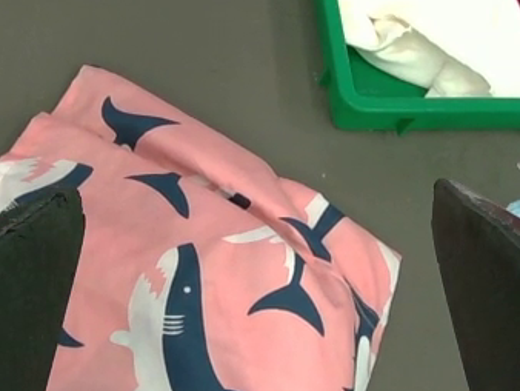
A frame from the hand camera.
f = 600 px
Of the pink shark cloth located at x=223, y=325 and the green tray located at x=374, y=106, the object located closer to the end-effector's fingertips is the pink shark cloth.
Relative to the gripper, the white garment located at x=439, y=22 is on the right.
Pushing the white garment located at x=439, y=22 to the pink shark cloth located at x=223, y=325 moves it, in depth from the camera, closer
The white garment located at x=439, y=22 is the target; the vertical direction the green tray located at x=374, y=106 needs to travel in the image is up.
